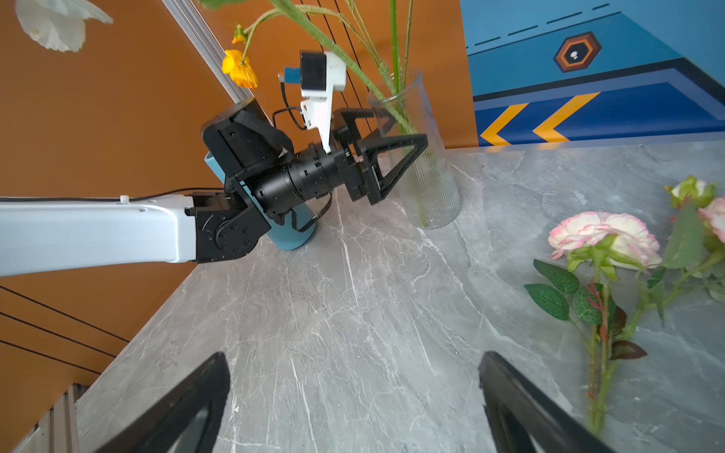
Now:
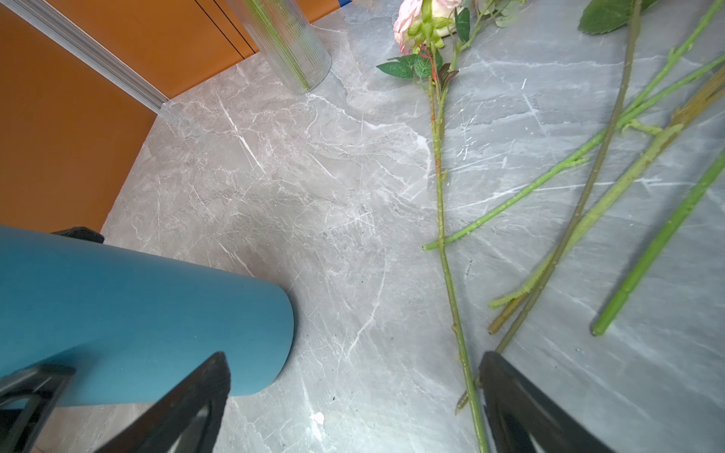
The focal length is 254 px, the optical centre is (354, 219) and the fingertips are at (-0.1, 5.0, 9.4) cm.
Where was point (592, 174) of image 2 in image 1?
out of view
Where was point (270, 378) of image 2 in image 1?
out of view
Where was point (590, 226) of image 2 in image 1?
out of view
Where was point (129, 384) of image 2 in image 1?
out of view
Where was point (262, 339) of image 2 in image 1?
out of view
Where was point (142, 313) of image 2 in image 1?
out of view
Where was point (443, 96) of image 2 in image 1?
[611, 368]
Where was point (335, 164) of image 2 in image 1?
[438, 352]
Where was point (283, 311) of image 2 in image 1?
out of view
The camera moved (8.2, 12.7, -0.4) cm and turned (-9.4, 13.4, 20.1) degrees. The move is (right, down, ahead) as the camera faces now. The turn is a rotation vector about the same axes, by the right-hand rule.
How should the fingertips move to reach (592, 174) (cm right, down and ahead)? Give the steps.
In image 1: out of view, so can't triangulate
Estimated depth ≈ 18.2 cm
Right of the camera ≈ 17.1 cm
Down from the camera ≈ -3.0 cm
From the fingertips = (right, down, depth) - fingertips = (17.1, -3.0, 18.2) - (-0.1, 5.0, 9.4) = (17.2, -8.0, 8.8) cm
Between the fingers? no
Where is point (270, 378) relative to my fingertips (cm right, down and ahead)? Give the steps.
In image 1: out of view, so can't triangulate
Estimated depth ≈ 22.9 cm
Right of the camera ≈ -7.5 cm
Down from the camera ≈ 13.5 cm
From the fingertips = (right, down, depth) - fingertips = (-7.5, 13.5, 22.9) - (-0.1, 5.0, 9.4) = (-7.4, 8.5, 13.5) cm
Between the fingers? no
